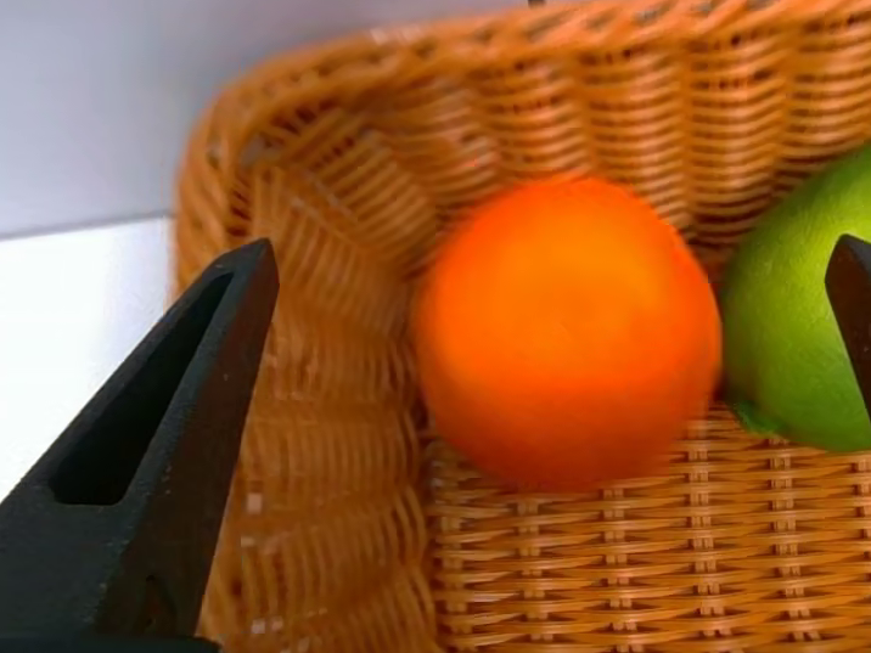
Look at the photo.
Prompt: If the orange fruit @ x=568, y=339 were shoved to the right across the picture, would it head toward the edge or the middle?
Response: The edge.

Prompt: Which side edge of the image is the orange fruit @ x=568, y=339 close to, right or left?
Response: Right.

